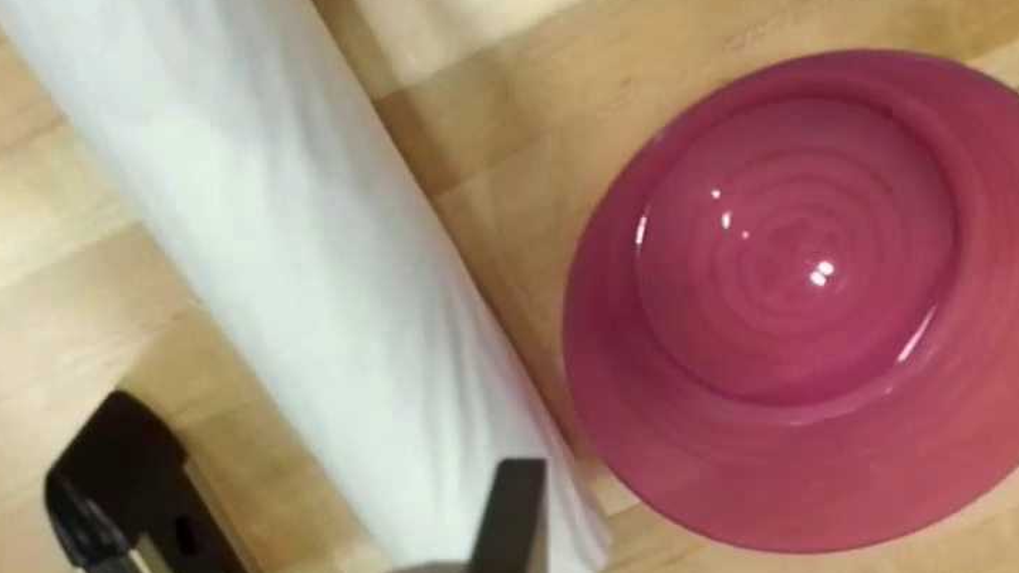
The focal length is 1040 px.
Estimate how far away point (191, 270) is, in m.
0.22
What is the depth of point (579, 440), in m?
0.29
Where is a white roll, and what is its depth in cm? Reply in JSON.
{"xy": [272, 212], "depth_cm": 20.5}
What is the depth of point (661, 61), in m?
0.24
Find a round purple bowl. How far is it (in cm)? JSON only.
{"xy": [829, 297], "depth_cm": 26.7}
